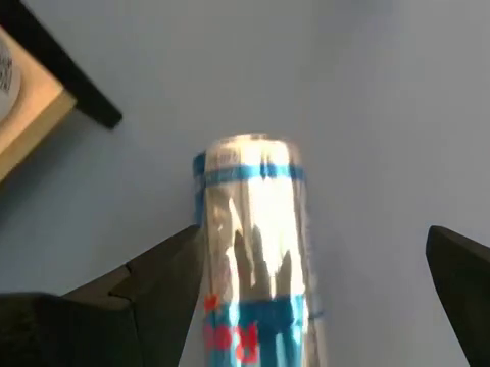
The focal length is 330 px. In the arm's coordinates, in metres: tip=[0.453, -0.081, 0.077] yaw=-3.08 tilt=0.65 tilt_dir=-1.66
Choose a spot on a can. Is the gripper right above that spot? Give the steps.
Can: at (263, 332)
Going straight down, the gripper lands at: (309, 247)
Offset right in the image ~ -0.019 m
Offset up in the image ~ -0.032 m
Image right, in the arm's axes = (cos(yaw), sin(yaw)) = (cos(-3.08), sin(-3.08)) = (-0.998, -0.062)
Image up, in the arm's axes = (-sin(yaw), cos(yaw)) = (0.062, -0.998)
Move = offset right * image right + offset up * image up = -0.019 * (-0.998, -0.062) + (-0.032) * (0.062, -0.998) = (0.017, 0.033) m
New position = tip + move = (0.453, -0.081) + (0.017, 0.033) = (0.470, -0.048) m
Length of the move = sqrt(0.017**2 + 0.033**2) = 0.037 m
Lined up (within 0.02 m)? 0.037 >= 0.02, so no
